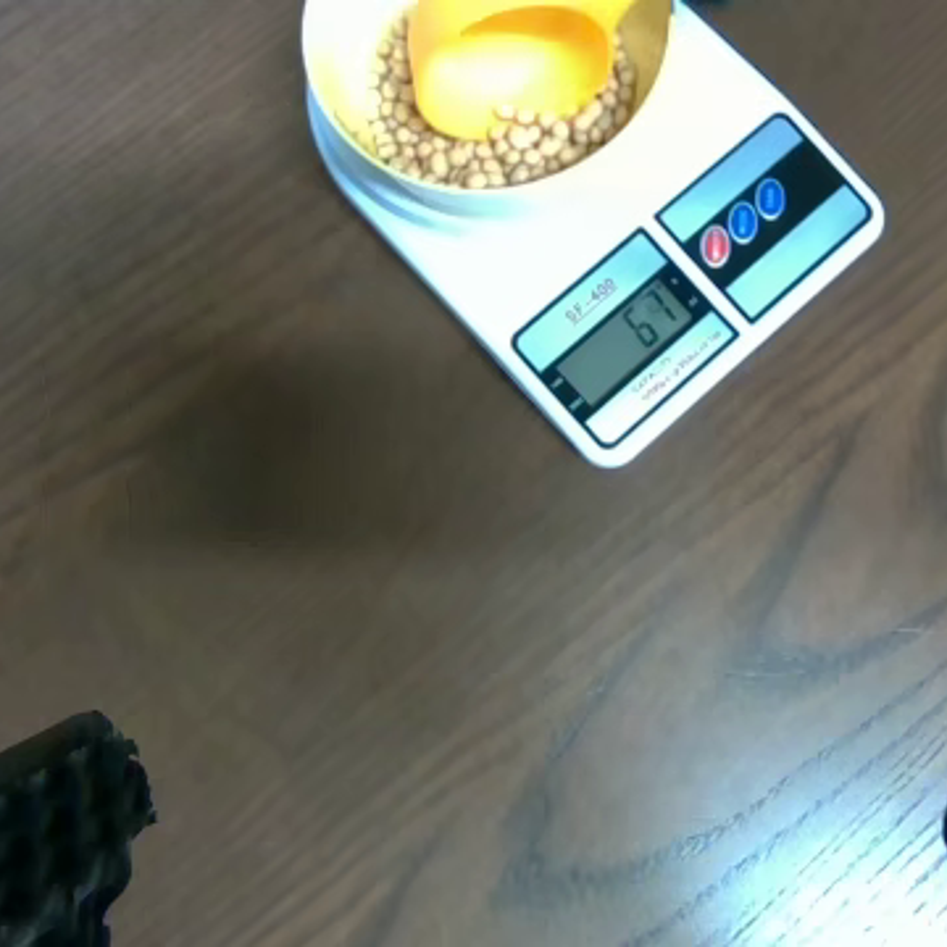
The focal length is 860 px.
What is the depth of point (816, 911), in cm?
29.4
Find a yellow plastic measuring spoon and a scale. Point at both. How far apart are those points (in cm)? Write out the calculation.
Yellow plastic measuring spoon: pixel (519, 53), depth ≈ 30.6 cm
Scale: pixel (624, 277), depth ≈ 31.9 cm
Offset across the image ≈ 8.7 cm
Depth offset = 31.9 - 30.6 = 1.3 cm
Straight-line distance = √(offset across the image² + depth offset²) = √(8.7² + 1.3²) = 8.8 cm
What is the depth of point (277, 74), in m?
0.362
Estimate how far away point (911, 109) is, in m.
0.352
